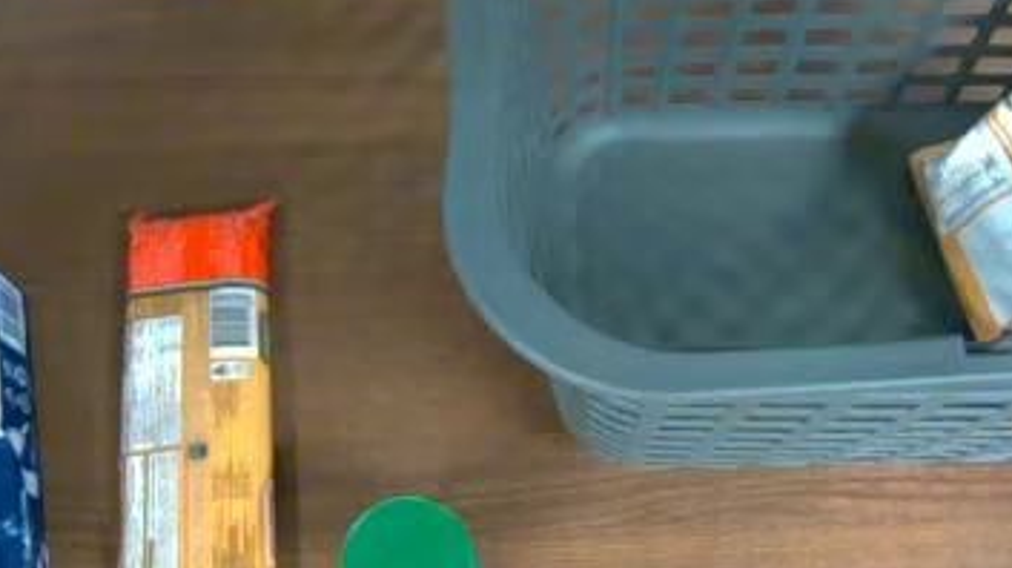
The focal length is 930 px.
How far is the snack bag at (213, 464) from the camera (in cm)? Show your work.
Actual size ≈ 8.4 cm
Edge pixels: (123, 468), (272, 463)
Size in the image = sqrt((272 - 123)^2 + (468 - 463)^2) = 149 px
Distance from the camera = focal length * actual size / size in the image = 930 * 8.4 / 149 = 52.4 cm
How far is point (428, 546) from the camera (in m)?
0.452
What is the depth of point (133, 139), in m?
0.626
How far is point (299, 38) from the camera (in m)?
0.652
